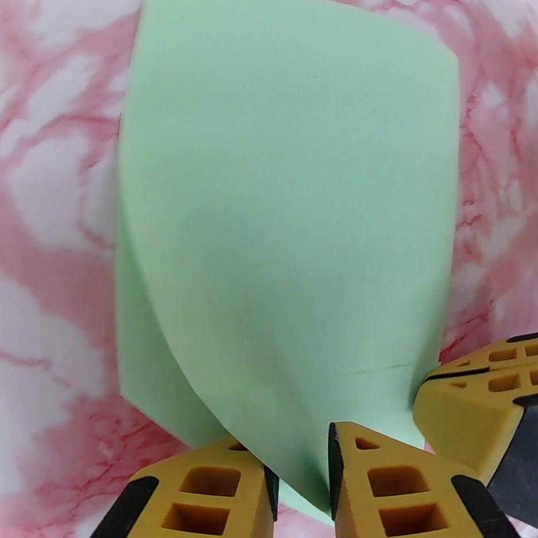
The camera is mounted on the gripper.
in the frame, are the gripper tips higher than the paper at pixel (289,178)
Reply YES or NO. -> NO.
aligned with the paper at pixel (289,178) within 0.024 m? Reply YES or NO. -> NO
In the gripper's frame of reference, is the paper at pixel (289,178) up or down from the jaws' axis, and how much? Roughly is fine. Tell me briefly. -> You'd move 0.05 m up.
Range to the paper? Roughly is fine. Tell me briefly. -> The camera is 0.09 m from the paper.
